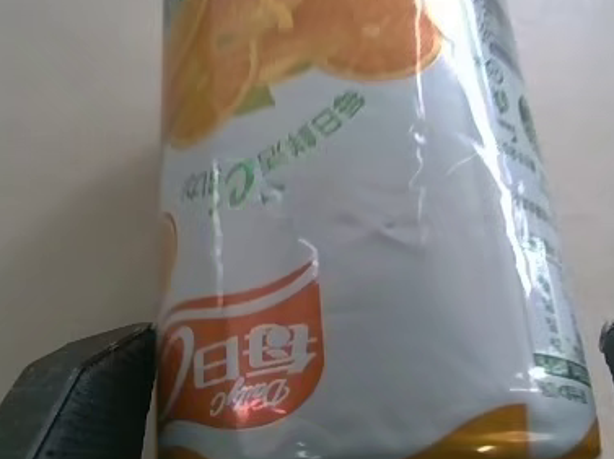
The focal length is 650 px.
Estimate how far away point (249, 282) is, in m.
0.078
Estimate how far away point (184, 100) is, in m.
0.094
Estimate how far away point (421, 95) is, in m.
0.084
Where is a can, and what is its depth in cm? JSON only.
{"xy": [380, 428], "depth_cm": 6.9}
